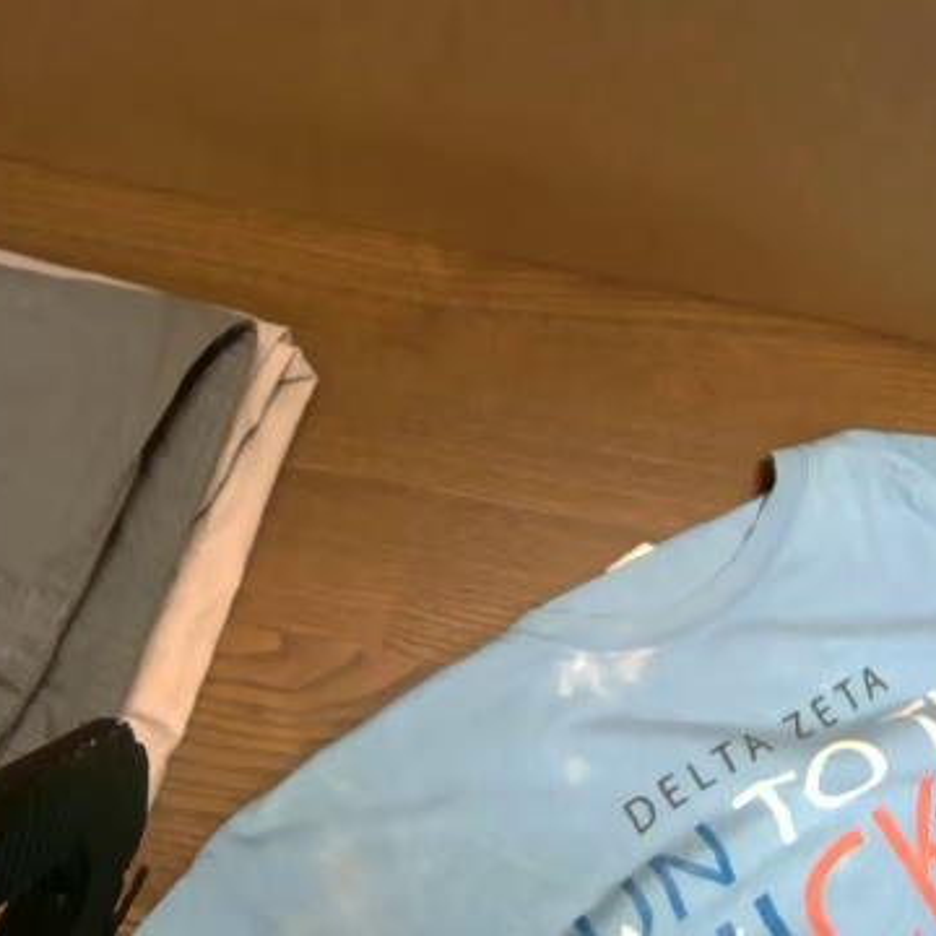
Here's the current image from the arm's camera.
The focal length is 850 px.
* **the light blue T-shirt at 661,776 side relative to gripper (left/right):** Right
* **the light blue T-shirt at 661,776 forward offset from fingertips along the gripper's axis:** 22.0 cm
